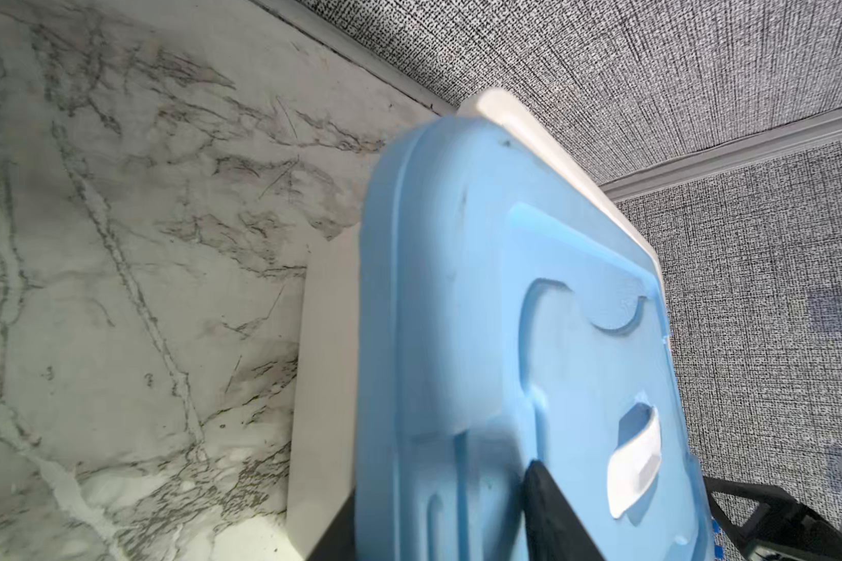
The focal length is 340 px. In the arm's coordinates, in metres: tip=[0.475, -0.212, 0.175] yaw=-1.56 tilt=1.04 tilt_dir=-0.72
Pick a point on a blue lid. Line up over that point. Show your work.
Blue lid: at (516, 359)
Spot straight below the gripper: (448, 485)
Gap right in the picture ≈ 0.011 m
Gap up in the picture ≈ 0.032 m
Picture right, in the arm's axes = (cos(yaw), sin(yaw)) = (cos(-1.56), sin(-1.56)) = (0.011, -1.000)
Picture up, in the arm's axes = (-sin(yaw), cos(yaw)) = (1.000, 0.011)
Move = gap right × picture right + gap up × picture up = 0.011 × (0.011, -1.000) + 0.032 × (1.000, 0.011) = (0.032, -0.011) m
Goal = tip + move = (0.475, -0.212) + (0.032, -0.011) = (0.507, -0.223) m
Distance to move = √(0.032² + (-0.011)²) = 0.034 m
Already lined up (within 0.02 m)? 0.034 ≥ 0.02, so no
